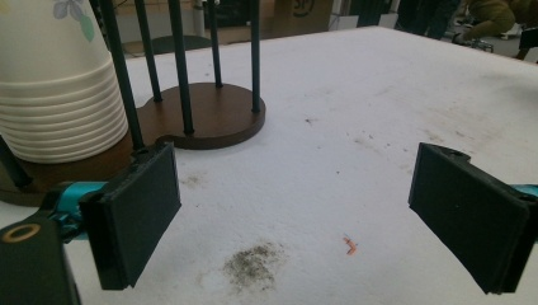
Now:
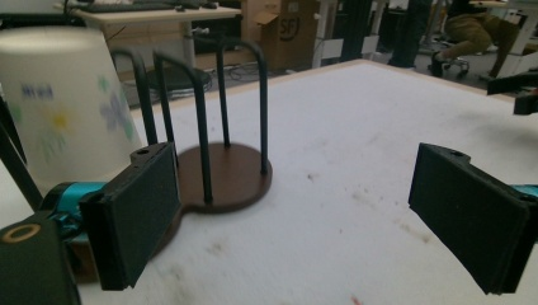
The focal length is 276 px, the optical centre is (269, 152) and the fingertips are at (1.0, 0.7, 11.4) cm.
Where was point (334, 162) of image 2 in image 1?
[337, 109]
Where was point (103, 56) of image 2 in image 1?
out of view
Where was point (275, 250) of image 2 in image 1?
[260, 186]
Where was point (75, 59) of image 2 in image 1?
out of view
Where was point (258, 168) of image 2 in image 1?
[249, 106]
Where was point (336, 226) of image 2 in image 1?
[333, 168]
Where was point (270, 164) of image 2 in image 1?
[264, 103]
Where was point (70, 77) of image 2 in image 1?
out of view
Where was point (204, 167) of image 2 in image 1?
[184, 100]
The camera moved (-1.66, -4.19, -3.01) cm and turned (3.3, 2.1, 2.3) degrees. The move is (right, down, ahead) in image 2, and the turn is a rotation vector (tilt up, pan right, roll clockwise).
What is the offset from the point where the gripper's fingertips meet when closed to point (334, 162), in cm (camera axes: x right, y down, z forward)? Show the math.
Same point in image 1: (337, 109)
Lens distortion: small
With the camera's turn undone = (337, 109) rotated by (-3.3, -2.1, -2.3) degrees = (324, 123)
Shift in y = 123 - 162 = -39 px
Pixels from centre = 123 - 152 = -29 px
Depth = (focal length * move down - pixels from centre * move ahead) / shift = (276 * (-4.19) - (-29) * (-3.01)) / (-39) = (-1156.44 - 87.29) / (-39) = -1243.73 / (-39) = 31.9 cm
Right of the camera = (x - centre x) * depth / focal length = (334 - 269) * 31.9 / 276 = 7.5 cm
Down from the camera = (y - centre y) * depth / focal length = (162 - 152) * 31.9 / 276 = 1.2 cm
From the fingertips = (right, down, depth) - fingertips = (7.5, 1.2, 31.9) - (1.0, 0.7, 11.4) = (6.5, 0.5, 20.5) cm
If I closed now, would that point be between the fingertips? no
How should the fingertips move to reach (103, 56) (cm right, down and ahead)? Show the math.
Same point in image 1: out of view, so can't triangulate
Depth ~ 16.0 cm
Right of the camera = (x - centre x) * depth / focal length = (103 - 269) * 16.0 / 276 = -9.6 cm
Down from the camera = (y - centre y) * depth / focal length = (56 - 152) * 16.0 / 276 = -5.6 cm
From the fingertips = (right, down, depth) - fingertips = (-9.6, -5.6, 16.0) - (1.0, 0.7, 11.4) = (-10.6, -6.3, 4.6) cm
If I closed now, would that point be between the fingertips? no
